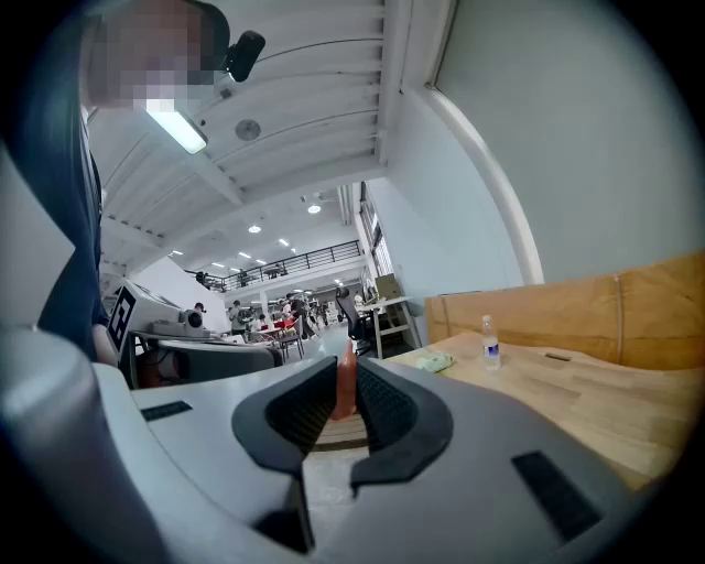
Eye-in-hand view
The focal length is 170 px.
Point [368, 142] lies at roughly 1.848 m from the camera.
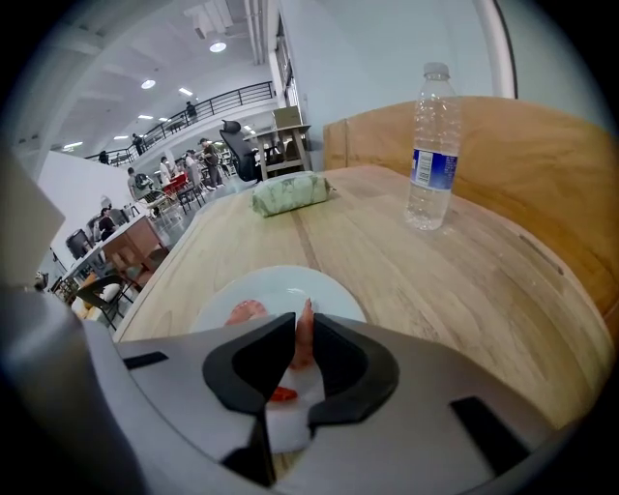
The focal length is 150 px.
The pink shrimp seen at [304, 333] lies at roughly 0.096 m from the camera.
